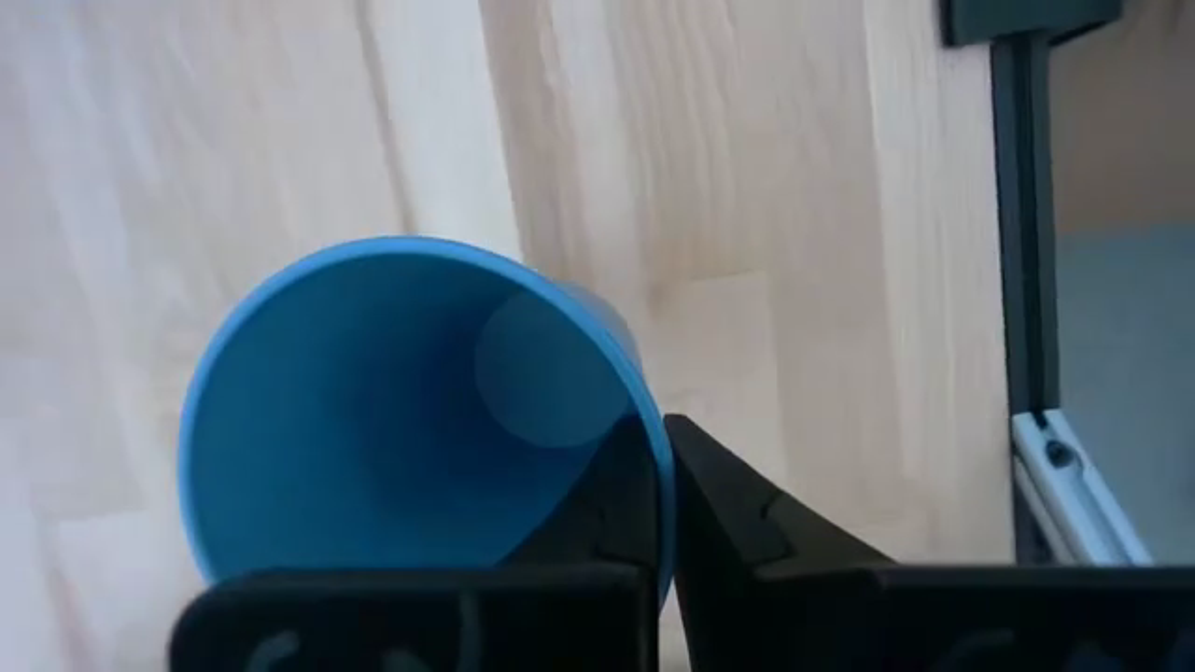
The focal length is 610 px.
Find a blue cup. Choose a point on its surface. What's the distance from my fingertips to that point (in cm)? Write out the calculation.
Where the fingertips would meet: pixel (658, 447), depth ≈ 11.0 cm
Blue cup: pixel (417, 385), depth ≈ 15.5 cm
Forward = object depth − fingertip depth = 15.5 − 11.0 = 4.5 cm
Right of the fingertips ≈ -5.8 cm
Down from the fingertips ≈ -0.8 cm
Distance = √(forward² + right² + down²) = √(4.5² + (-5.8)² + (-0.8)²) = 7.4 cm
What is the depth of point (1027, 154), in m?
0.224
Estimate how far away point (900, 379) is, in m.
0.240
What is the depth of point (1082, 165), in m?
0.226
